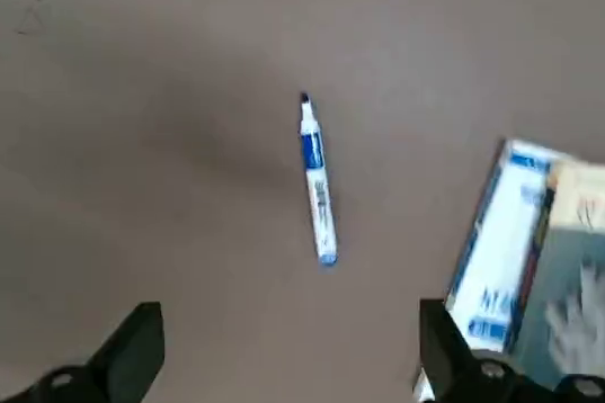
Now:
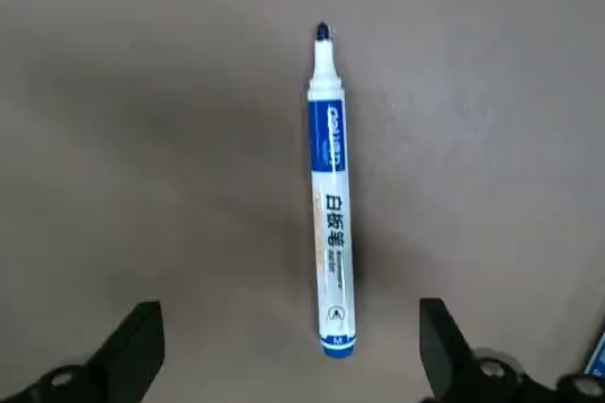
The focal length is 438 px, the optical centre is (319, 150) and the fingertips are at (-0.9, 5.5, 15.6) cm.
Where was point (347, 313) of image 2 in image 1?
[331, 241]
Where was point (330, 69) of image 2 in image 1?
[311, 117]
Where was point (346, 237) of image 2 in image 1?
[327, 201]
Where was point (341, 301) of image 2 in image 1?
[328, 235]
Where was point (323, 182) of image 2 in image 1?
[313, 175]
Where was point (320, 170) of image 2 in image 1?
[311, 168]
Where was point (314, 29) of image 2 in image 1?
[300, 96]
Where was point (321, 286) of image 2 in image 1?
[316, 228]
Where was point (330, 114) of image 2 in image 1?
[313, 139]
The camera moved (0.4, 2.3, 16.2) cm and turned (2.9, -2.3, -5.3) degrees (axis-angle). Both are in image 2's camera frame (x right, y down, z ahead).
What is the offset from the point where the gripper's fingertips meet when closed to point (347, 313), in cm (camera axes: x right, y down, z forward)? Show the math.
Same point in image 1: (331, 241)
Lens distortion: small
Corrected for the turn = (331, 241) rotated by (-2.9, 2.3, 5.3) degrees = (339, 266)
Disparity in y = 266 - 313 = -47 px
Pixels from centre = 266 - 150 = 116 px
Depth = (focal length × move down - pixels from centre × move ahead) / disparity = (438 × 2.3 - 116 × 16.2) / (-47) = (1007.4 - 1879.2) / (-47) = -871.8 / (-47) = 18.5 cm
Right of the camera = (x - centre x) × depth / focal length = (347 - 319) × 18.5 / 438 = 1.2 cm
Down from the camera = (y - centre y) × depth / focal length = (313 - 150) × 18.5 / 438 = 6.9 cm
From the fingertips = (right, down, depth) - fingertips = (1.2, 6.9, 18.5) - (-0.9, 5.5, 15.6) = (2.1, 1.4, 2.9) cm
Would the fingertips close on that exact spot? no
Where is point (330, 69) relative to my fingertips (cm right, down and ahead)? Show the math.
Same point in image 1: (311, 117)
Lens distortion: small
Corrected for the turn = (311, 117) rotated by (-2.9, 2.3, 5.3) degrees = (331, 139)
Disparity in y = 139 - 69 = 70 px
Pixels from centre = 139 - 150 = -11 px
Depth = (focal length × move down - pixels from centre × move ahead) / disparity = (438 × 2.3 - (-11) × 16.2) / 70 = (1007.4 - (-178.2)) / 70 = 1185.6 / 70 = 16.9 cm
Right of the camera = (x - centre x) × depth / focal length = (330 - 319) × 16.9 / 438 = 0.4 cm
Down from the camera = (y - centre y) × depth / focal length = (69 - 150) × 16.9 / 438 = -3.1 cm
From the fingertips = (right, down, depth) - fingertips = (0.4, -3.1, 16.9) - (-0.9, 5.5, 15.6) = (1.3, -8.6, 1.3) cm
Would the fingertips close on that exact spot? no
